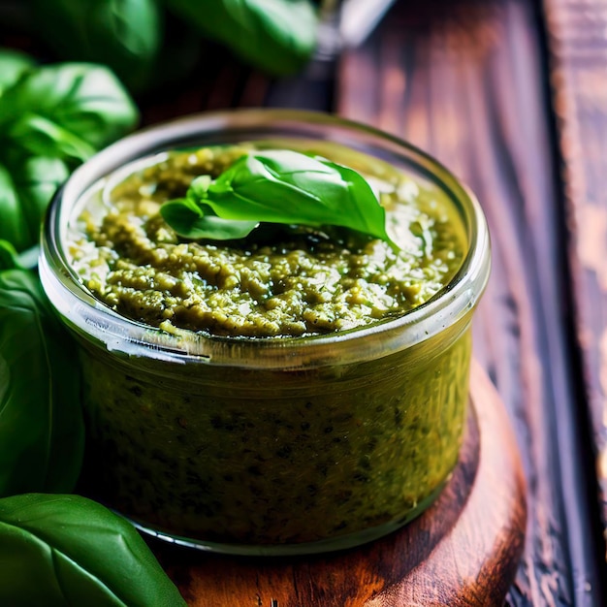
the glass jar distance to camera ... 11.5 inches
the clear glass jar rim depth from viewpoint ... 11.3 inches
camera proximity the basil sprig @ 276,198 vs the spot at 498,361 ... The basil sprig @ 276,198
